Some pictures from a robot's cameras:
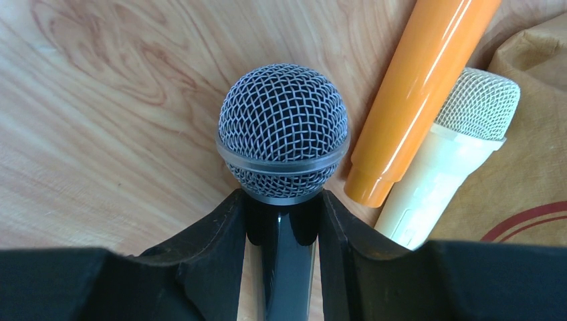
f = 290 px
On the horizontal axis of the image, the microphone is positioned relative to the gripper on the right.
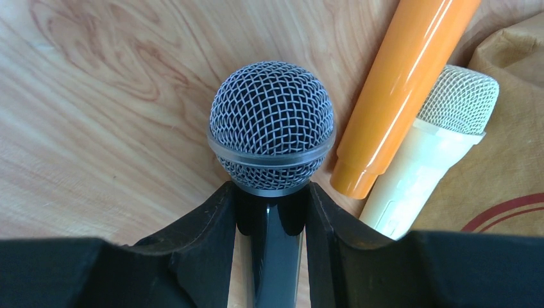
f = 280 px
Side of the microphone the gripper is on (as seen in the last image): left
